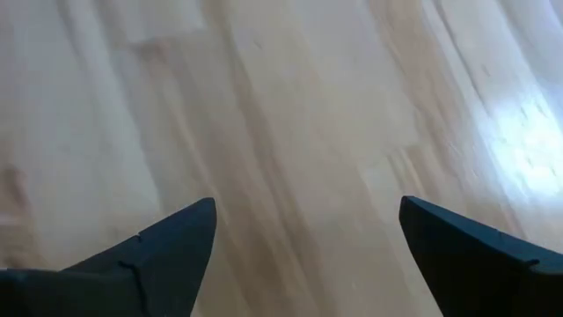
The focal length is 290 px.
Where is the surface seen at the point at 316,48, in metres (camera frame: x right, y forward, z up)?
(0.015, 0.145, 0.056)

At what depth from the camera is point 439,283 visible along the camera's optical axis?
0.085 metres

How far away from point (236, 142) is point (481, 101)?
0.140m

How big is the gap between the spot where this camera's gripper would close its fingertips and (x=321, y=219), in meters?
0.023

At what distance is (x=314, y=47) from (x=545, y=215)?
0.515 ft

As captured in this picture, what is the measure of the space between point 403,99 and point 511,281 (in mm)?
108

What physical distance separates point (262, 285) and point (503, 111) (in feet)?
0.539

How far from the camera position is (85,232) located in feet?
0.358

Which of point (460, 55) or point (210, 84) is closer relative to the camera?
point (210, 84)

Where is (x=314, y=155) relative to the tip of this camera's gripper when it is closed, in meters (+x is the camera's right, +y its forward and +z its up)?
(0.002, 0.025, 0.020)

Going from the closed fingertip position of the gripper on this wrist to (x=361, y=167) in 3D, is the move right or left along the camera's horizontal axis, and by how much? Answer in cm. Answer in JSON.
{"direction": "right", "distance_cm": 2.5}

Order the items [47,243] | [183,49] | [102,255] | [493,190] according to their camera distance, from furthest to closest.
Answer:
1. [493,190]
2. [183,49]
3. [47,243]
4. [102,255]

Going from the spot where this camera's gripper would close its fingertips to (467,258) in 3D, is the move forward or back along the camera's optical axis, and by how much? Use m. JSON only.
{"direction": "back", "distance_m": 0.036}

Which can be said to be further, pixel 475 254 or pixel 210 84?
pixel 210 84

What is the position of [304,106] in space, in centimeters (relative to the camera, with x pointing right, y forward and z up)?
(0.8, 13.8, 2.5)

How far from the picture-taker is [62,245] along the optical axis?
0.107m

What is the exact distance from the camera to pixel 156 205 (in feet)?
0.382

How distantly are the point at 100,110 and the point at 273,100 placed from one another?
0.074m

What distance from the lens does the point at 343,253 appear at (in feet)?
0.424

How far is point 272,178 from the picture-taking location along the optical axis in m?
0.128

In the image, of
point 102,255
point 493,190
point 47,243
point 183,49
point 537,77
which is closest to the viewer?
point 102,255

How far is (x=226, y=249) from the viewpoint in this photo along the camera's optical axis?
119 mm

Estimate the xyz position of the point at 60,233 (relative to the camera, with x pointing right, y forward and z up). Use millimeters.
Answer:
(-86, 107, -29)

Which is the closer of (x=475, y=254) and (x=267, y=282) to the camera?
(x=475, y=254)

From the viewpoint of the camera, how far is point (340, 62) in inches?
5.78

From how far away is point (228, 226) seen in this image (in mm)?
121
